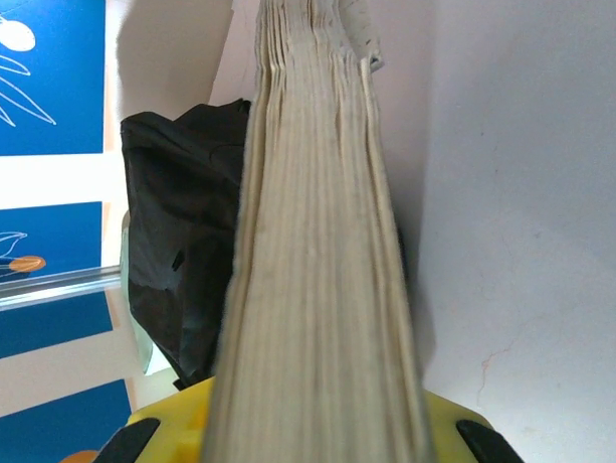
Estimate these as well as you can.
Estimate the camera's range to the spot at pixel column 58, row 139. 552 mm
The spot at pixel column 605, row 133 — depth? 175 mm
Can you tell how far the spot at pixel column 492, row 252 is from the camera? 227 mm
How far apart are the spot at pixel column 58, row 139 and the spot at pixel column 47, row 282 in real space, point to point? 422 mm
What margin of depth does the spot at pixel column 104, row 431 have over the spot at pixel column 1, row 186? 166 mm
